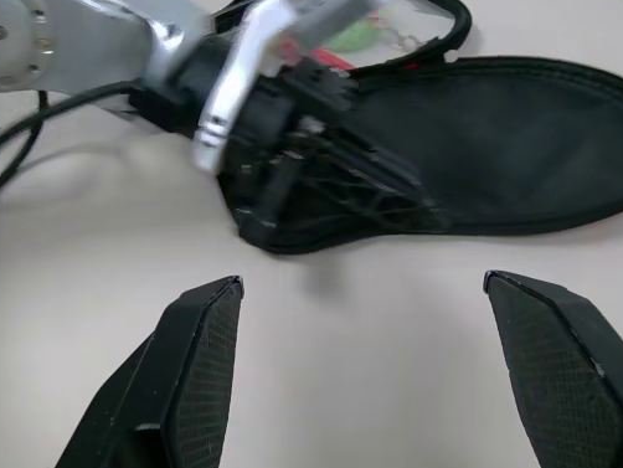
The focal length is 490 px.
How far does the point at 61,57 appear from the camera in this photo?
0.692ft

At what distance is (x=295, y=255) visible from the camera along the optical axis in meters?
0.252

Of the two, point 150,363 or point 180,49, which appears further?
point 180,49

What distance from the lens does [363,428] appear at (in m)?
0.186

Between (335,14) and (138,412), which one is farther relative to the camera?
(335,14)

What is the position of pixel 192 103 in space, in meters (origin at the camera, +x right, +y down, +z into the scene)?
(-0.055, -0.060, 0.227)

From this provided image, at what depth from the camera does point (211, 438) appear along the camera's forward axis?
0.075m

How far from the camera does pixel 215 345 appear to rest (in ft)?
0.257

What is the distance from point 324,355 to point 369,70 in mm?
228

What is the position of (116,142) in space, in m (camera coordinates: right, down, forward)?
(-0.124, -0.058, 0.312)

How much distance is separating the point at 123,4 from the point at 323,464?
0.207m

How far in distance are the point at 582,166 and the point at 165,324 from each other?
287mm

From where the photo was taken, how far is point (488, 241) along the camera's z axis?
10.33 inches

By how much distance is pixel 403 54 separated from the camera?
15.76 inches

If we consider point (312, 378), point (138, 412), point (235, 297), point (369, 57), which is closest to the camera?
point (138, 412)

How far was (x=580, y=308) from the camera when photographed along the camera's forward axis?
7.7 centimetres

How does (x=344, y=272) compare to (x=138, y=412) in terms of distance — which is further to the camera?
(x=344, y=272)

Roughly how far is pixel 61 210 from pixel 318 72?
0.165 m

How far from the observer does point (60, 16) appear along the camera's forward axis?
200 millimetres

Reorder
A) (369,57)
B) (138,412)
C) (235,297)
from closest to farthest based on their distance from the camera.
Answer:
1. (138,412)
2. (235,297)
3. (369,57)

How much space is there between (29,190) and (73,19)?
121mm

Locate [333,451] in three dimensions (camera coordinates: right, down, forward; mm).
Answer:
(8, 82, 181)

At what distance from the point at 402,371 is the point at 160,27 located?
18.5 centimetres
